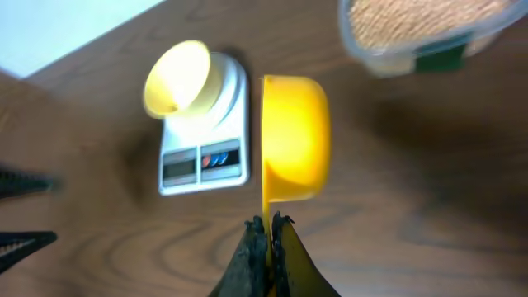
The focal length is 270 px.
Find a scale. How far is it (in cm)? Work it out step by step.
Pixel: (204, 153)
Edges: (188, 41), (210, 189)
Apparent size = sqrt((210 - 188)**2 + (189 - 41)**2) = 150 px
Real size ~ 21.1 cm
Depth = focal length * real size / apparent size = 270 * 21.1 / 150 = 38.0 cm
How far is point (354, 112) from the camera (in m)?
0.327
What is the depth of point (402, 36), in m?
0.274
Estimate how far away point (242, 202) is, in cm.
35.4
